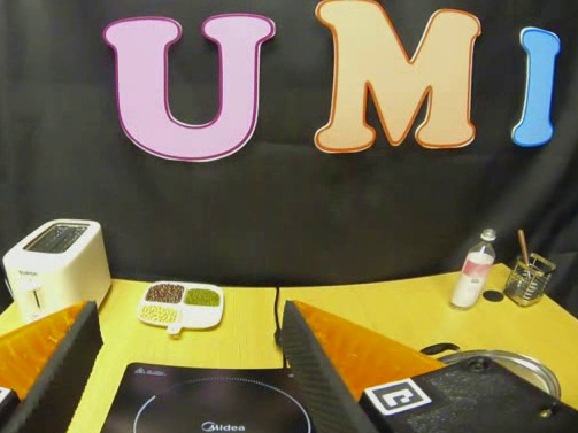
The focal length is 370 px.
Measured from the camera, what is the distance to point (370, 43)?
578 mm

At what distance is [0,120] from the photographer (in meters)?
0.559

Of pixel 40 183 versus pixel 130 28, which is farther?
pixel 40 183

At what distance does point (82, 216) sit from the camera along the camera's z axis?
66.7 centimetres

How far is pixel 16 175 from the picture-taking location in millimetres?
606

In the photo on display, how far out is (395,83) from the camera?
0.617 m

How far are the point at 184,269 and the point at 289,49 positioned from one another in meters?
0.531

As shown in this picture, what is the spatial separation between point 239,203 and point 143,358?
1.191 ft

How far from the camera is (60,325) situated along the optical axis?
116 millimetres

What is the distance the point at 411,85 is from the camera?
62.3 cm

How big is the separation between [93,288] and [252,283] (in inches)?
12.85

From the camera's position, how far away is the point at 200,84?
0.599 metres

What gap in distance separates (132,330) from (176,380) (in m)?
0.187

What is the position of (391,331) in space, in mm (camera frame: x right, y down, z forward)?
(202, 248, 650)

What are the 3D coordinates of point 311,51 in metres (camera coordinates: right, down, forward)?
(0.054, -0.323, 0.588)

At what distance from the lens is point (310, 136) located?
25.62 inches

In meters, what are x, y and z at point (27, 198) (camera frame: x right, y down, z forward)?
(-0.544, -0.022, 0.631)

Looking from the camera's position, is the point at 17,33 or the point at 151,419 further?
the point at 17,33

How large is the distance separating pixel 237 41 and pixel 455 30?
1.442ft

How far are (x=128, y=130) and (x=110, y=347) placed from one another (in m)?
0.446
